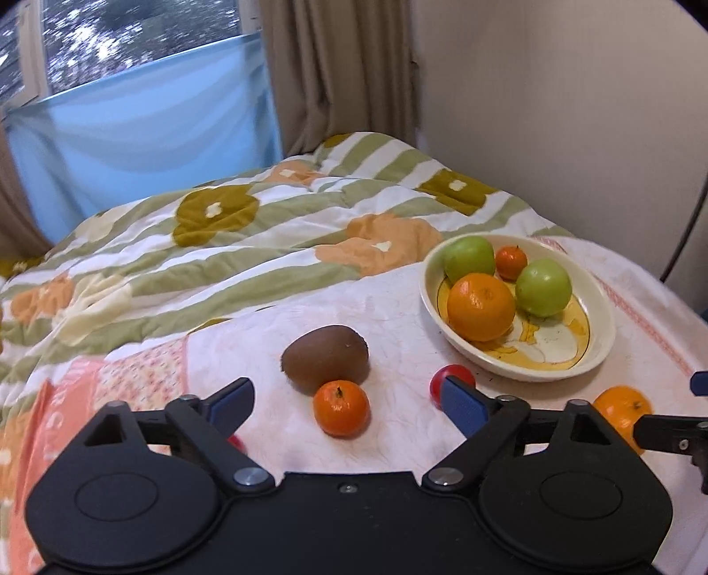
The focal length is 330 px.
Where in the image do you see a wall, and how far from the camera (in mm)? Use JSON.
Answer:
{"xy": [575, 111], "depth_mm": 657}

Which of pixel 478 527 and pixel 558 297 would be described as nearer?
pixel 478 527

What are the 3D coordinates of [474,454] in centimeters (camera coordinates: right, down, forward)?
(2.9, 3.4, 6.7)

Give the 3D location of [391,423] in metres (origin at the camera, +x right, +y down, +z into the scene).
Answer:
(0.031, 0.083, 0.226)

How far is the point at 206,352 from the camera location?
0.286 metres

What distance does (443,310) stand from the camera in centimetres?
29.8

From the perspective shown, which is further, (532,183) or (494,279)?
(532,183)

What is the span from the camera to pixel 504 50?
747 millimetres

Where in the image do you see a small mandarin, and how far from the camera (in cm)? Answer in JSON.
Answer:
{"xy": [341, 408], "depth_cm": 21.0}

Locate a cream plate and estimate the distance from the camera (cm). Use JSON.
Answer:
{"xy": [604, 327], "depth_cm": 24.0}

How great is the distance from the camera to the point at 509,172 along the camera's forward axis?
39.73 inches

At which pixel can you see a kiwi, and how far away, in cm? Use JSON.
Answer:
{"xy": [325, 358], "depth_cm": 23.6}

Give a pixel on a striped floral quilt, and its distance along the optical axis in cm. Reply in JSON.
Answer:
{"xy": [248, 248], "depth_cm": 72.5}

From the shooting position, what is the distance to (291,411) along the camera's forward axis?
237mm

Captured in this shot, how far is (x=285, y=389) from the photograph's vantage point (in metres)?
0.252

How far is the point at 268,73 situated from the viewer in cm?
98.1

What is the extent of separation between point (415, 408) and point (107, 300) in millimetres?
709

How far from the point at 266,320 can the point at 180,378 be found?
0.100m

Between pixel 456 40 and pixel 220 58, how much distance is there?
927 mm

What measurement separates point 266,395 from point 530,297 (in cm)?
24.2

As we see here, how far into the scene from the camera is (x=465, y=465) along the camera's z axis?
6.2cm

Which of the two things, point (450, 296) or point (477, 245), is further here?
point (477, 245)
